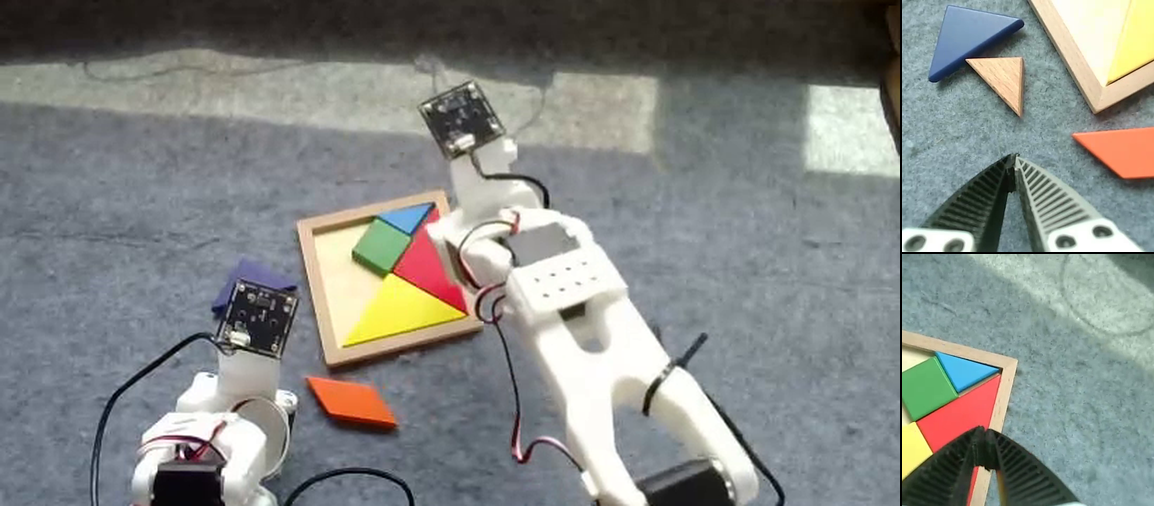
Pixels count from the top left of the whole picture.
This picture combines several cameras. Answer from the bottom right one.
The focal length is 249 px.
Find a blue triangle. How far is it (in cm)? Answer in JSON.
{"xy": [963, 370], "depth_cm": 17.8}
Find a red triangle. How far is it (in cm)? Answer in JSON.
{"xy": [963, 414], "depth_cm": 17.3}
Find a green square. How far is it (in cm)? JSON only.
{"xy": [924, 388], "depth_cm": 17.4}
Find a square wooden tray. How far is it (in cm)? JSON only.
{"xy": [1010, 372], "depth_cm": 18.1}
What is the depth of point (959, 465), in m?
0.098
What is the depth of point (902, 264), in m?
0.197
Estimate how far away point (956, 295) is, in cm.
19.6
